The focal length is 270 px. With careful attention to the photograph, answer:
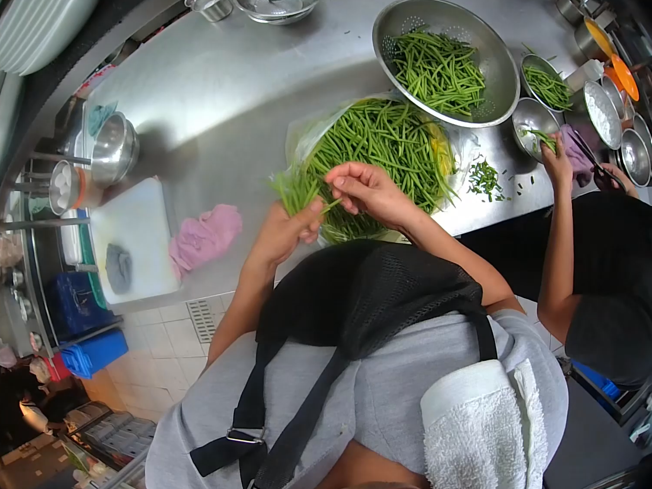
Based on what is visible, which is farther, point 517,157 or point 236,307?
point 517,157

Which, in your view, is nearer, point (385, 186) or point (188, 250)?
point (385, 186)

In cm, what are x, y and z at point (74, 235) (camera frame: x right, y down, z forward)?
(-203.4, -7.5, 144.1)

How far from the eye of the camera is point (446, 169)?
516 mm

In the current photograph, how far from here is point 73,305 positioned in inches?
52.07

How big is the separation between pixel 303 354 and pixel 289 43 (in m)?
0.762

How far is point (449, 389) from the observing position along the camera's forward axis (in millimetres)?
132

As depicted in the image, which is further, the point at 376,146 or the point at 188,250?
the point at 188,250

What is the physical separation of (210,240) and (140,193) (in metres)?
0.318

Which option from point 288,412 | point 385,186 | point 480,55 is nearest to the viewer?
point 288,412

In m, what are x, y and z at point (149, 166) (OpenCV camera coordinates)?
(-0.549, -0.250, 0.677)

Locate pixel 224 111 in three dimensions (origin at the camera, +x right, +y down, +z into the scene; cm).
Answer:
(-27.1, -36.5, 62.6)

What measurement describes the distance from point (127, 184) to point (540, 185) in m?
1.215

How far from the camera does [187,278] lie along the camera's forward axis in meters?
0.672

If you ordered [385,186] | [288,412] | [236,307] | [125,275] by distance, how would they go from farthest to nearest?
1. [125,275]
2. [236,307]
3. [385,186]
4. [288,412]

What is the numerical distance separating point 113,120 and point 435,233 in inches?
38.10

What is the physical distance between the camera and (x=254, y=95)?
24.04 inches

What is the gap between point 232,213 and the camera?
636 mm

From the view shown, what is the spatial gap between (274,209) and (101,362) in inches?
101.63

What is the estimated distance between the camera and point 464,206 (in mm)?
557

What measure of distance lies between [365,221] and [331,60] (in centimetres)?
43.2

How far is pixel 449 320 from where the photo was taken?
0.208 meters

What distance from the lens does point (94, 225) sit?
70.0 centimetres
